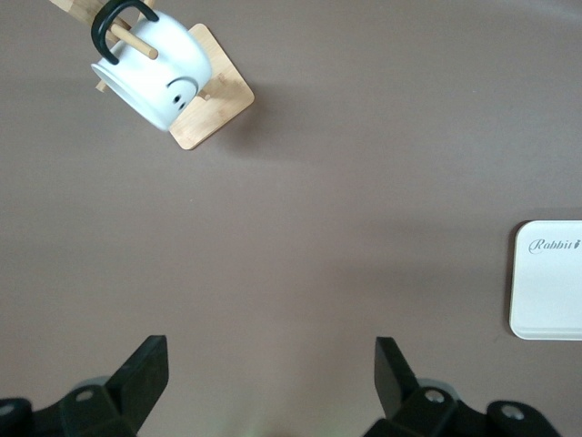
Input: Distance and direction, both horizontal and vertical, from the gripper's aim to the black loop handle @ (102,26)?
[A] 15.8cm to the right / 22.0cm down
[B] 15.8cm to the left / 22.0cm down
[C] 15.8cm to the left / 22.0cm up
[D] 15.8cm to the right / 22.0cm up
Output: [C]
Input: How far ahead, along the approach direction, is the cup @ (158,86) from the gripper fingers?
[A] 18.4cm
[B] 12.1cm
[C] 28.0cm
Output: [A]
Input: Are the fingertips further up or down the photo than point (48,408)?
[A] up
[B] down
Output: [A]
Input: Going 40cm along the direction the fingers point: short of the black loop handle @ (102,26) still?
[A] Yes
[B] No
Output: [B]
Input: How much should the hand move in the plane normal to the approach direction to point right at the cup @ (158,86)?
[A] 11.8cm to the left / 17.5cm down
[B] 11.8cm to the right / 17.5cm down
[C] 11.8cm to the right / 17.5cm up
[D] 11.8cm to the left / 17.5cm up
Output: [D]
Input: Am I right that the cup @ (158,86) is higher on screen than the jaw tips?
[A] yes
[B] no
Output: [A]
